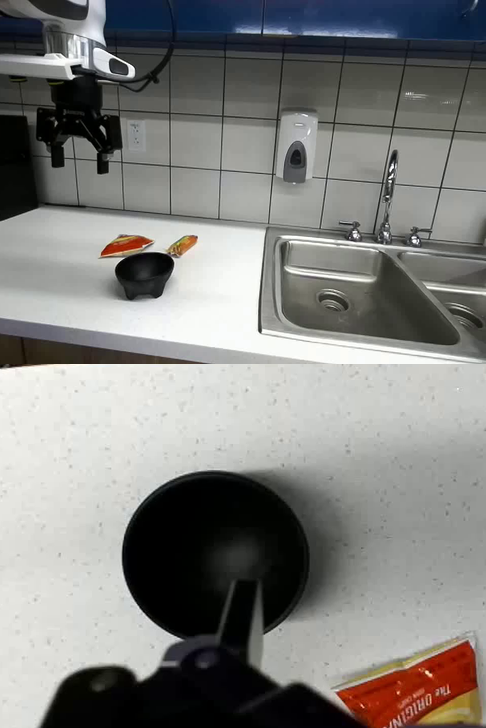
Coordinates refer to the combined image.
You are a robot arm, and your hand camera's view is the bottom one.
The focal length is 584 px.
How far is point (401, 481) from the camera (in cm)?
43.6
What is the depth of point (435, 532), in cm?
45.0
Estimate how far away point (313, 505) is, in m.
0.438
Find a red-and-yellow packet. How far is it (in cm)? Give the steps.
Pixel: (420, 684)
Opposite edges: (334, 692), (478, 677)
Span in the image = √((478 − 334)² + (692 − 677)²) = 145 px
Physical span ≈ 11.7 cm
Distance from the camera = focal length × physical span ÷ span in the image = 584 × 11.7 ÷ 145 = 47.1 cm
